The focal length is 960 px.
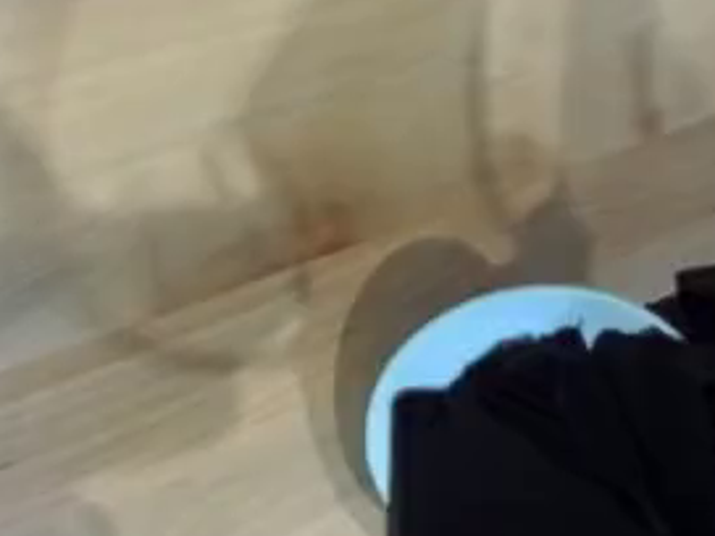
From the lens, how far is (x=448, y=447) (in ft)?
0.500

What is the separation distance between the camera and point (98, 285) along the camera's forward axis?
27.0 cm

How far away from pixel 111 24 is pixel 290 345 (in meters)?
0.115

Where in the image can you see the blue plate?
[487,335]

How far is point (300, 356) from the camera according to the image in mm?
317

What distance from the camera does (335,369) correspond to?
32.7 cm

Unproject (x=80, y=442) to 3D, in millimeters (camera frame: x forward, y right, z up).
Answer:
(276, -80, -50)

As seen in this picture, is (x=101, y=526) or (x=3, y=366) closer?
(x=3, y=366)

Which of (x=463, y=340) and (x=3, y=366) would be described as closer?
(x=3, y=366)

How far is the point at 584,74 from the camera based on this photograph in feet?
1.225

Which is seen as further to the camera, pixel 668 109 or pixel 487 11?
pixel 668 109

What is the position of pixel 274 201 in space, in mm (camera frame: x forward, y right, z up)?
(300, -26, 21)

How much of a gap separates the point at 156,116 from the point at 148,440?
0.097 m

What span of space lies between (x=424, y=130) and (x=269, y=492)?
0.440ft

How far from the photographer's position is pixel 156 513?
0.296m

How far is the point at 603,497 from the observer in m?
0.144

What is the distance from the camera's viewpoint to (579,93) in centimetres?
37.3

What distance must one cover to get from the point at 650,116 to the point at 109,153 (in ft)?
0.785
